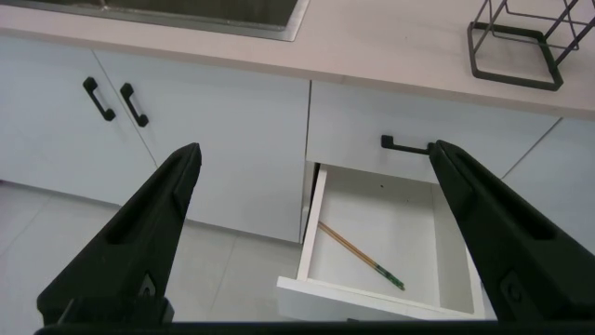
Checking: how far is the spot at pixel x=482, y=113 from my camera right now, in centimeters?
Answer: 43.8 centimeters
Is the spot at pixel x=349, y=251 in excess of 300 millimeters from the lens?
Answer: yep
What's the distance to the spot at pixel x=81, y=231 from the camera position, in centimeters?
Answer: 101.3 centimeters
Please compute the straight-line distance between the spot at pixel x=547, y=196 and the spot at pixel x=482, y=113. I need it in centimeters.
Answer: 25.3 centimeters
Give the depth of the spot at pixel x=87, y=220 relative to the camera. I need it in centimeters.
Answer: 103.5 centimeters
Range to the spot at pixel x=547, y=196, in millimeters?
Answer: 547 millimeters
